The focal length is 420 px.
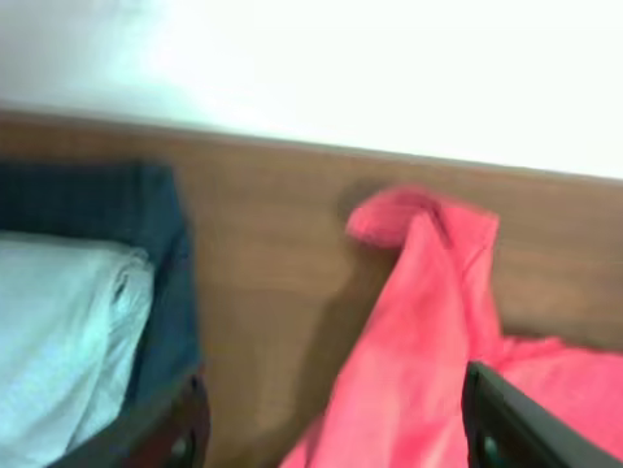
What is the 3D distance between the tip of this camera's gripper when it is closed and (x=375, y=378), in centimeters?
19.7

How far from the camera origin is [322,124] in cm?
38.4

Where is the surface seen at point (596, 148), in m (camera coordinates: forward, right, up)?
(0.364, 0.259, 0.077)

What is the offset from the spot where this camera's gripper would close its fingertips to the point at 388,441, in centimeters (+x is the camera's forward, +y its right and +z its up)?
(17.6, 4.5, -10.1)

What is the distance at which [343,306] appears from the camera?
1.107ft

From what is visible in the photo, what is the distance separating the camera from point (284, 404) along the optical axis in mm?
306

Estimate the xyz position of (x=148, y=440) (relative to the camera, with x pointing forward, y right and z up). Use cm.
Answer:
(6.8, -2.6, -3.3)

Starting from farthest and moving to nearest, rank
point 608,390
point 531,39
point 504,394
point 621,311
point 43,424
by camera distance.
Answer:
point 621,311 > point 608,390 > point 531,39 > point 43,424 > point 504,394

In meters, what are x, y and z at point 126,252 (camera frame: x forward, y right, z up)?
(0.308, -0.131, -0.013)

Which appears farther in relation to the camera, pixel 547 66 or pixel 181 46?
pixel 181 46

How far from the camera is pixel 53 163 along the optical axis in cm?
39.3

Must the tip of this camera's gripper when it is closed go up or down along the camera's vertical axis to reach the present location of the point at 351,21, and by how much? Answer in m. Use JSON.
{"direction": "up", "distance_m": 0.178}

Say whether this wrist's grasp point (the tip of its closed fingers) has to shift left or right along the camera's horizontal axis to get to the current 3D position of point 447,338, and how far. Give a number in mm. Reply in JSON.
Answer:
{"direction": "right", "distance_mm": 89}

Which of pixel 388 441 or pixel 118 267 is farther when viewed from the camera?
pixel 118 267

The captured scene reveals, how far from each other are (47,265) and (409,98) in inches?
11.60

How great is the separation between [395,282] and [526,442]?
0.247m

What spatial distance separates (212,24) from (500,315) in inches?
12.28

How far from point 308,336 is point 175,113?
23.5 cm

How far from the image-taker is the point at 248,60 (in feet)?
1.077

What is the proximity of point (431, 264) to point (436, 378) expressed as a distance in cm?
8.3

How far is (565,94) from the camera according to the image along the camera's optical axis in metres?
0.314

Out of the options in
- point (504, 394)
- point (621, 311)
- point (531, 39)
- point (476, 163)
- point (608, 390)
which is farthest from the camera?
point (476, 163)

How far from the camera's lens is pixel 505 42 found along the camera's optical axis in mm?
281

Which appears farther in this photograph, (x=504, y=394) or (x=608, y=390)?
(x=608, y=390)

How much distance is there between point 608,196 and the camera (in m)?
0.382

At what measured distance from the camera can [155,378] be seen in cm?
27.5

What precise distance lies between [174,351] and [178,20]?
0.230 meters
